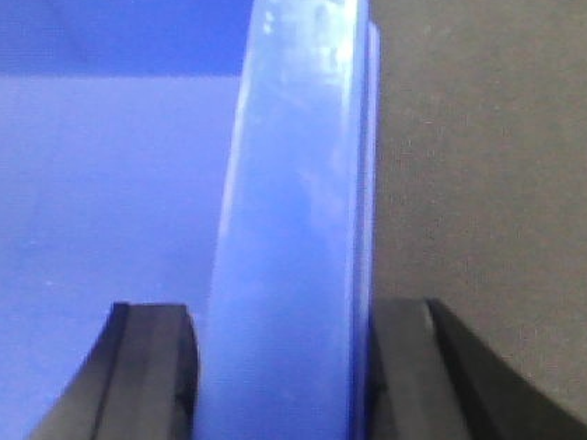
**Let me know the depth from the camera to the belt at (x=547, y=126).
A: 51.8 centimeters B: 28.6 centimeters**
A: 51.8 centimeters

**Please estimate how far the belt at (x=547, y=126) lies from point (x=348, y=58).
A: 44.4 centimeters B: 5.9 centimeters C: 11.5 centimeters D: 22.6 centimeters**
A: 44.4 centimeters

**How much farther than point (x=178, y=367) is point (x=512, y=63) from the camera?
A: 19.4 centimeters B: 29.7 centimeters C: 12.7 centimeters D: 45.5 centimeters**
D: 45.5 centimeters

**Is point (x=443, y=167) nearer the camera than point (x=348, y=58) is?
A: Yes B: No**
B: No

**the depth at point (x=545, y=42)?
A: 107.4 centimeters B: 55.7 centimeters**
B: 55.7 centimeters

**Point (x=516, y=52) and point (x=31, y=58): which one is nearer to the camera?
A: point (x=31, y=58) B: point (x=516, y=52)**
A: point (x=31, y=58)

